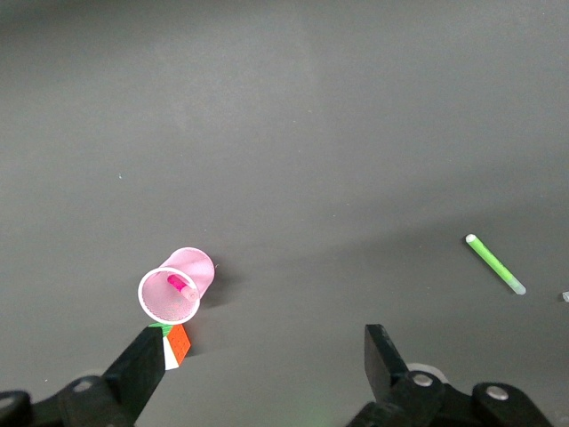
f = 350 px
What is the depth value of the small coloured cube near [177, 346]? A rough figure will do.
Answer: 0.58 m
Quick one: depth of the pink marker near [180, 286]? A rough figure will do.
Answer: 0.52 m
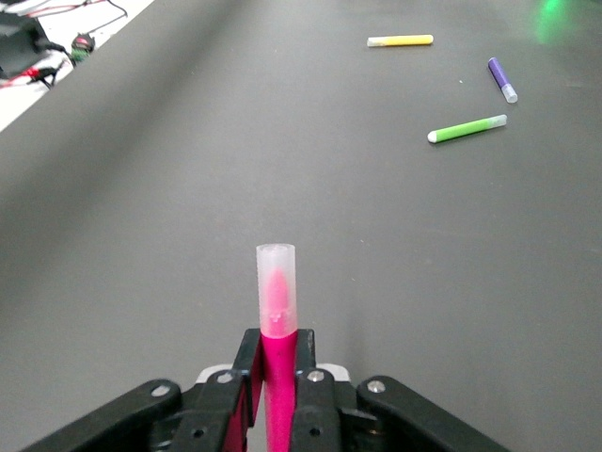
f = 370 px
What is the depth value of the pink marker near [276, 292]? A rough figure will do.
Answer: 0.14 m
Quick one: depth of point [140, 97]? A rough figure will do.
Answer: 0.58 m
